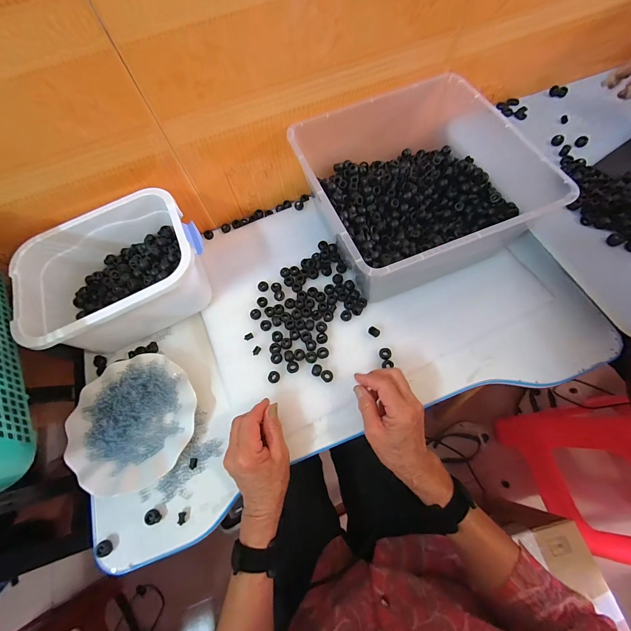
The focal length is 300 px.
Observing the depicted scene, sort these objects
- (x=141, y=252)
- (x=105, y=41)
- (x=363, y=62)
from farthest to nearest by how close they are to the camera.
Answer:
1. (x=141, y=252)
2. (x=363, y=62)
3. (x=105, y=41)

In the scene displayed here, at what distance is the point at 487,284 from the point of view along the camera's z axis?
0.492 metres

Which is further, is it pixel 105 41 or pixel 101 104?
pixel 101 104

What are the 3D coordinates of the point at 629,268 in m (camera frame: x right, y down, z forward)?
(0.437, -0.065, 0.416)

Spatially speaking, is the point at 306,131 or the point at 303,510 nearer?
the point at 306,131

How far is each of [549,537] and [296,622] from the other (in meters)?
0.567

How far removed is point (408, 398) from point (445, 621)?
21.7 cm

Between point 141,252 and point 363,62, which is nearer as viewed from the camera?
point 363,62

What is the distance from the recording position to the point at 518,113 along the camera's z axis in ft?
1.866

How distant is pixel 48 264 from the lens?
0.465m

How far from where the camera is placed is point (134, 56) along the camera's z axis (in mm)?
335

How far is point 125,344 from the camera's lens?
19.40 inches

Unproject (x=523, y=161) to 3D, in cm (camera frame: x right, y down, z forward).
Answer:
(29.6, -22.0, 42.6)

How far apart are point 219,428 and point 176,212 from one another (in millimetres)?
327

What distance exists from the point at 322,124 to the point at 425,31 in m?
0.187

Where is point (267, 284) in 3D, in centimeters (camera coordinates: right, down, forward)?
(-8.2, -5.3, 50.7)

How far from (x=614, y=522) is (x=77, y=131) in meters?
1.598

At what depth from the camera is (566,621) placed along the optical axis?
0.290m

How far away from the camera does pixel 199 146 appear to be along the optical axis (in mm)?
444

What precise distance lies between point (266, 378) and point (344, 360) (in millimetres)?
120

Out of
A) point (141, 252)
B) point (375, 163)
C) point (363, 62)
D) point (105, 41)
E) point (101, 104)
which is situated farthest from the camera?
point (375, 163)

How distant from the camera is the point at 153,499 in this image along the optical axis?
0.406m

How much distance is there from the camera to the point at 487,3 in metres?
0.429
